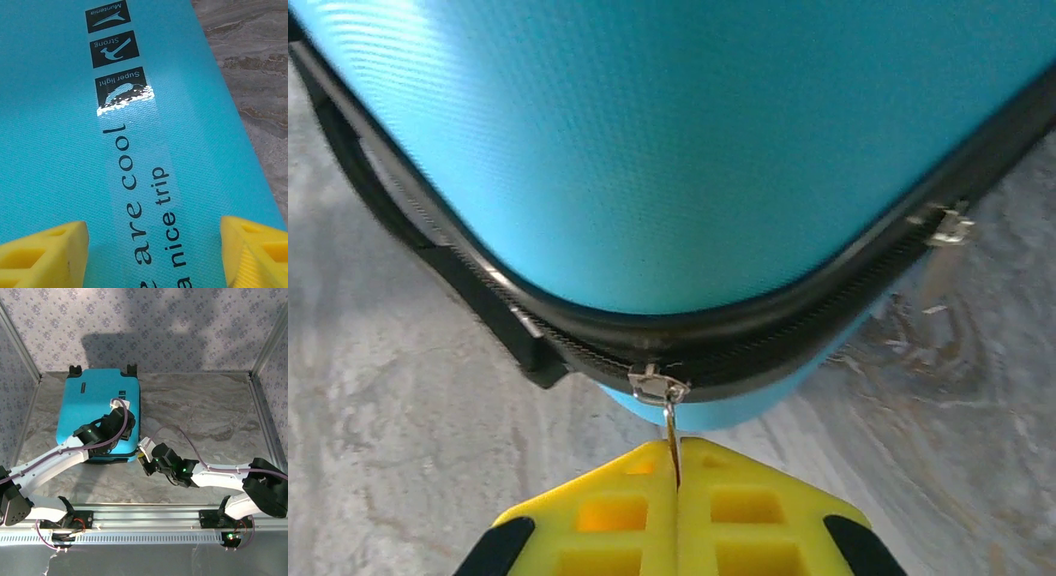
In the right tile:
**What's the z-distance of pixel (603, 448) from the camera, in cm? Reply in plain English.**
From the lens, pixel (603, 448) is about 18.8 centimetres away.

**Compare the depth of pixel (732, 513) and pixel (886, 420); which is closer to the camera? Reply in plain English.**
Out of pixel (732, 513) and pixel (886, 420), closest to the camera is pixel (732, 513).

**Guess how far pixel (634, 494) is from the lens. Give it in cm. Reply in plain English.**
From the viewpoint of this photo, pixel (634, 494) is 7.1 centimetres away.

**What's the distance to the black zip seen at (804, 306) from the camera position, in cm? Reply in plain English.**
The distance from the camera to the black zip seen at (804, 306) is 8.7 centimetres.

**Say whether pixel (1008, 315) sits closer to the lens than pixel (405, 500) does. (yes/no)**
No.

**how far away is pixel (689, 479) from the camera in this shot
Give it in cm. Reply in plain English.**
The camera sees pixel (689, 479) at a depth of 7.4 centimetres.

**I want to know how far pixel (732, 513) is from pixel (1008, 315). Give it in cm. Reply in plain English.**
The estimated distance from pixel (1008, 315) to pixel (732, 513) is 19.8 centimetres.

